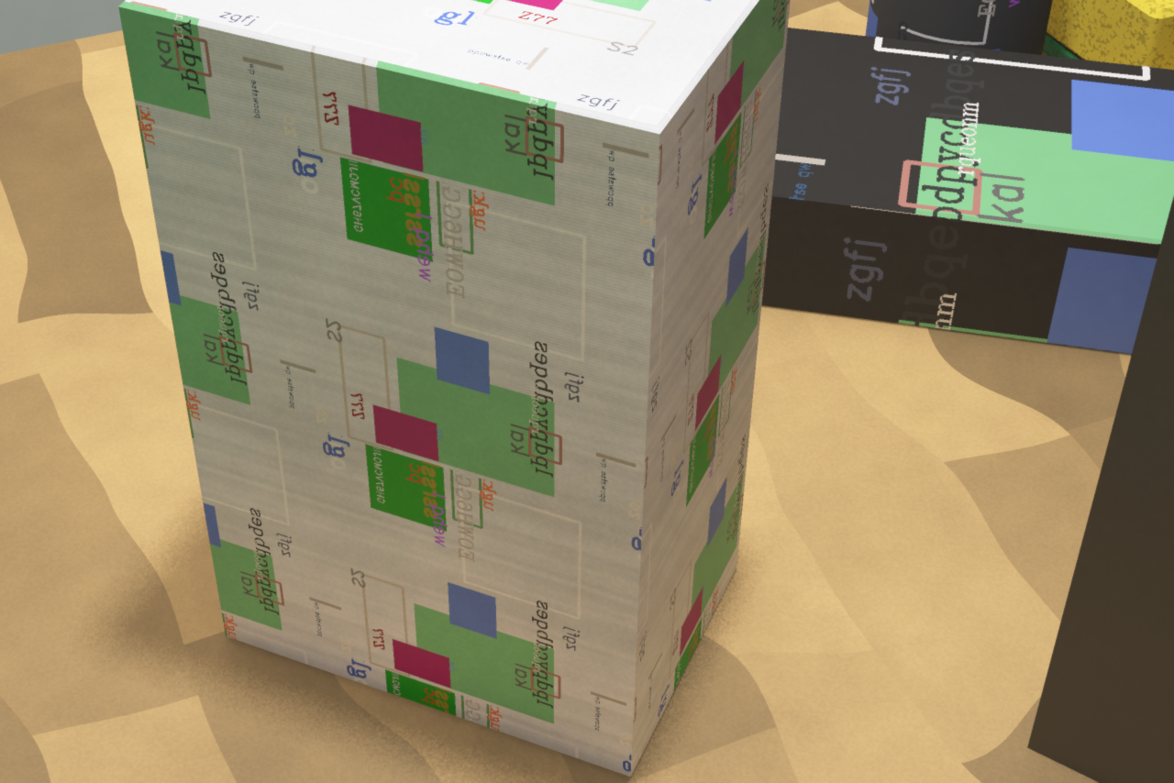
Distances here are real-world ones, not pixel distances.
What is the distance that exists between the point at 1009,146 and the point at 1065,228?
1.52 inches

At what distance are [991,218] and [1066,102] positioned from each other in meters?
0.065

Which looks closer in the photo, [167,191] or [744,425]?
[167,191]

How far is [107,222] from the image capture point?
516 mm

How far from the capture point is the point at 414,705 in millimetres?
382

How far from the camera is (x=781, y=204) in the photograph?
1.532 ft

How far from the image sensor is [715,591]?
1.306 feet

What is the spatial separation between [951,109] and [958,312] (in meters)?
0.061

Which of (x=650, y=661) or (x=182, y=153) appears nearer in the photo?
(x=182, y=153)

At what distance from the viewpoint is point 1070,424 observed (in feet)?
1.489

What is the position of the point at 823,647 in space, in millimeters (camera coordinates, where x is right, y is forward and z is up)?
(52, 396, -56)

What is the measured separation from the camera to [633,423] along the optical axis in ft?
1.008

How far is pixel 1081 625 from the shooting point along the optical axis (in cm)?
34.8

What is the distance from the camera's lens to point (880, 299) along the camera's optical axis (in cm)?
48.0

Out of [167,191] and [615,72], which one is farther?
[167,191]

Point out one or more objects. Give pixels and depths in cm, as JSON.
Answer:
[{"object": "box", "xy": [469, 333], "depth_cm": 31.0}]

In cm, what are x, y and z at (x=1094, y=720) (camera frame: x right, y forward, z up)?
(10.1, 36.0, -6.5)

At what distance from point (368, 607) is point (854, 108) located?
21.3 centimetres
